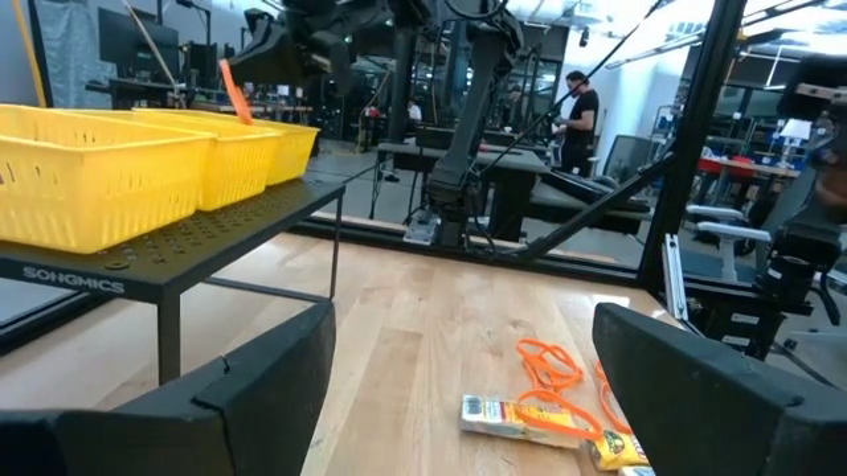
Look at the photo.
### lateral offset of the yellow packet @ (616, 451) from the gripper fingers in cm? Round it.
13 right

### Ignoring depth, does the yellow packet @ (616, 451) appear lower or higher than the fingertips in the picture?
lower

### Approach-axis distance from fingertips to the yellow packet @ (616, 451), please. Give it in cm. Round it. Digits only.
16

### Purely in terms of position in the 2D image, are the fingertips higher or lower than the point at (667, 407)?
higher

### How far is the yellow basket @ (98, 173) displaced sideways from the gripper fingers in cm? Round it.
16 left

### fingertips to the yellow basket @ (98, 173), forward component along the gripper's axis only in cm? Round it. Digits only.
10

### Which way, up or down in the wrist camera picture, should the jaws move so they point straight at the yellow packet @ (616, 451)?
down

